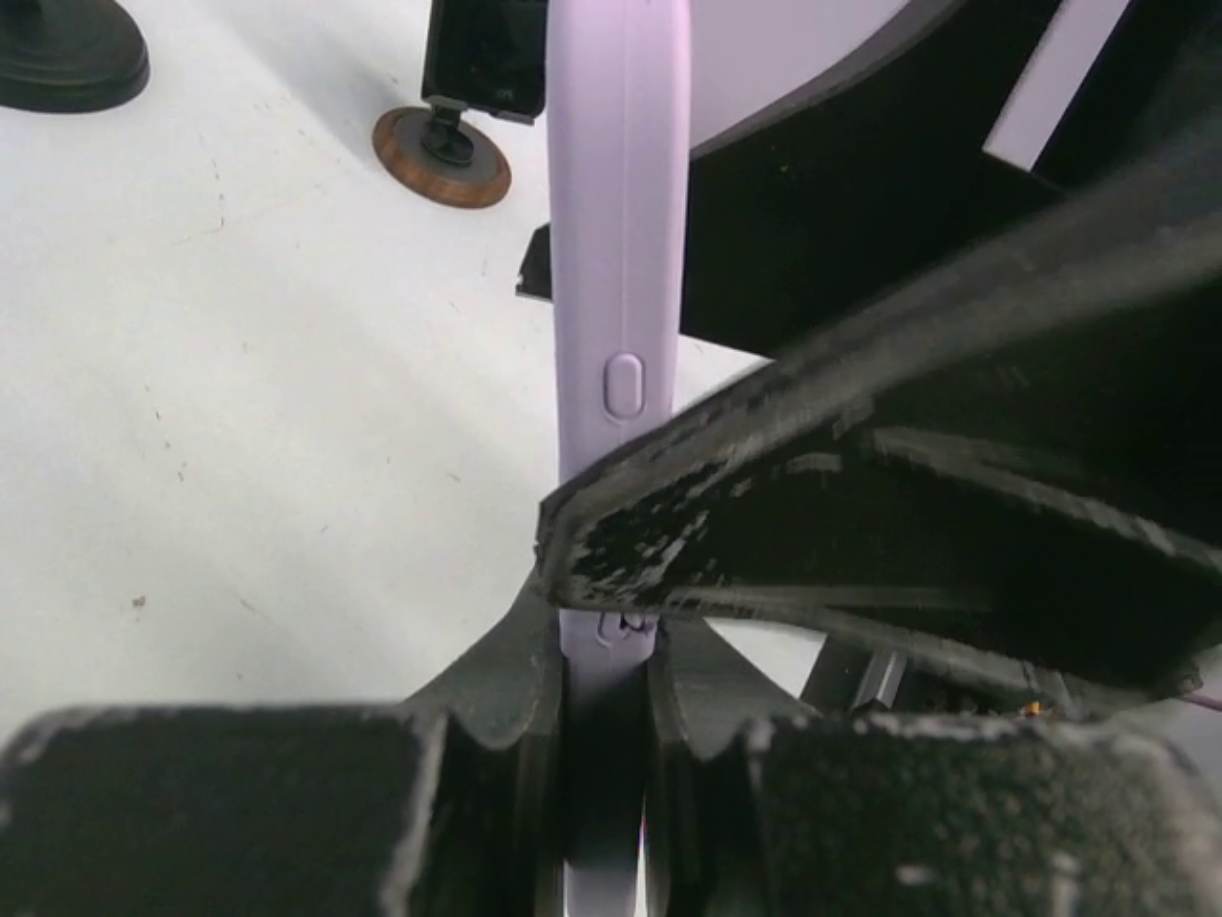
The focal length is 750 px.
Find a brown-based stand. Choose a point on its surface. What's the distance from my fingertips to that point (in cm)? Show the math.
Where the fingertips would meet: at (608, 553), depth: about 14.9 cm
Brown-based stand: at (430, 151), depth: about 48.1 cm
Forward = object depth - fingertip depth = 48.1 - 14.9 = 33.2 cm
Right of the fingertips: about -12.0 cm
Down from the fingertips: about -22.0 cm
Distance = sqrt(forward^2 + right^2 + down^2) = sqrt(33.2^2 + (-12.0)^2 + (-22.0)^2) = 41.6 cm
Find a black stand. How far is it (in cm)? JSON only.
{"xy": [73, 56], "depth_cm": 38.4}
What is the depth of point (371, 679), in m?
0.300
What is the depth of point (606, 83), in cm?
6.5
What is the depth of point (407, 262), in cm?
43.4
